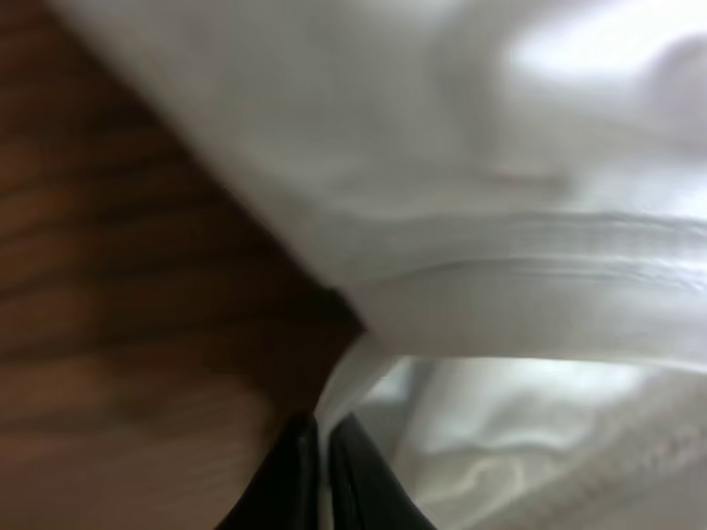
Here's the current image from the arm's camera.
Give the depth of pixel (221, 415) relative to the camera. ~4.5 in.
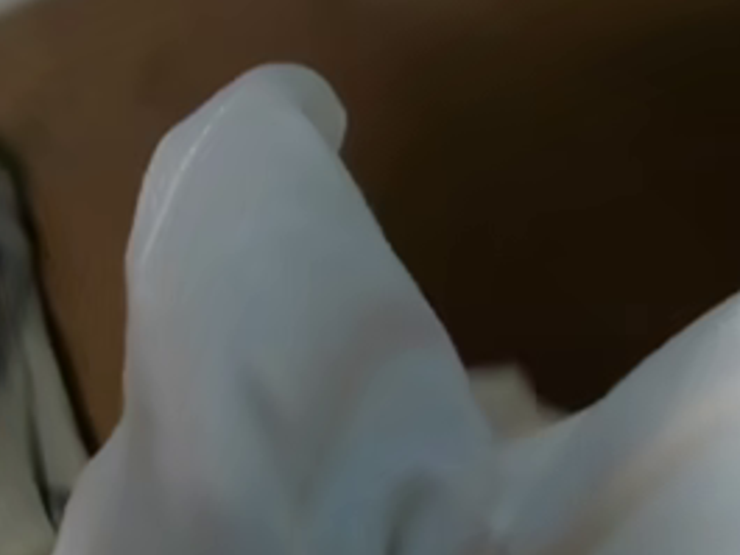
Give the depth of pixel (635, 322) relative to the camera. ~17.2 in.
